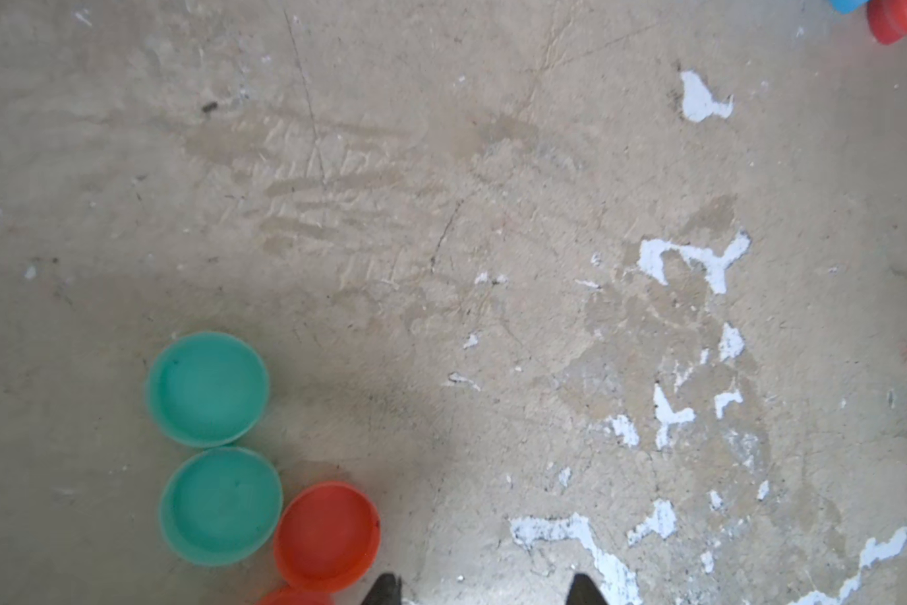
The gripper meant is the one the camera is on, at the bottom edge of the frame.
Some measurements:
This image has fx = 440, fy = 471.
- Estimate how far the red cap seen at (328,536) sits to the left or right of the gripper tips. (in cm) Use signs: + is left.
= 4.3
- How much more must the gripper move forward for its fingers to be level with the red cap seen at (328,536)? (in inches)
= 0.9
